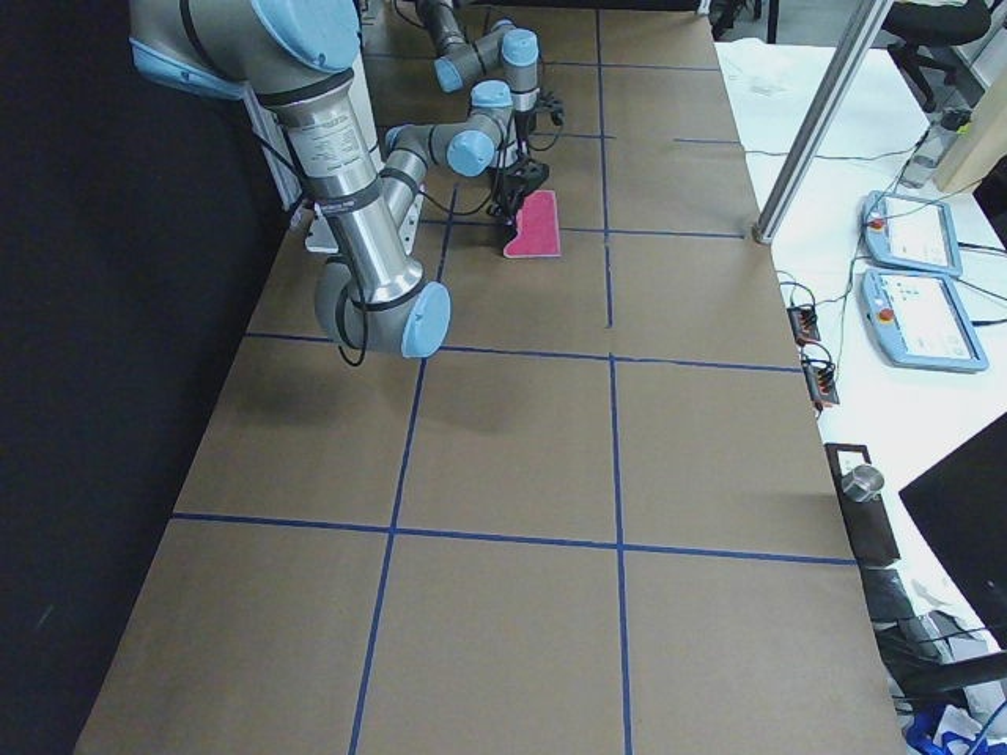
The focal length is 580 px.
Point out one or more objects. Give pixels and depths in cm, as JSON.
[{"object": "black office chair", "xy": [925, 58], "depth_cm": 341.8}, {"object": "black power strip", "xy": [803, 318], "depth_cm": 137.7}, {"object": "silver metal cylinder", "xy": [861, 483], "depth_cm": 108.2}, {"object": "black computer monitor", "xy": [957, 505], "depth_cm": 88.9}, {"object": "aluminium frame post", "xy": [804, 158], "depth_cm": 123.1}]
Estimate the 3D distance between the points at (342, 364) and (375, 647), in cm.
55.9
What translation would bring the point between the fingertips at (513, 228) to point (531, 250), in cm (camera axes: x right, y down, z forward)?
4.3, 3.8, 6.4
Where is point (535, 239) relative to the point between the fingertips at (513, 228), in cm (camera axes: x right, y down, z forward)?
5.6, 0.6, 8.9
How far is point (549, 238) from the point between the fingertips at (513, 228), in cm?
13.2
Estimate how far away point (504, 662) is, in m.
0.901
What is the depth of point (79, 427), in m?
0.913
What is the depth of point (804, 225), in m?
1.632
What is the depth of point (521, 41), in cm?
121.9
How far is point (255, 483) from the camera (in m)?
1.072
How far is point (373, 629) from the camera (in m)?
0.930
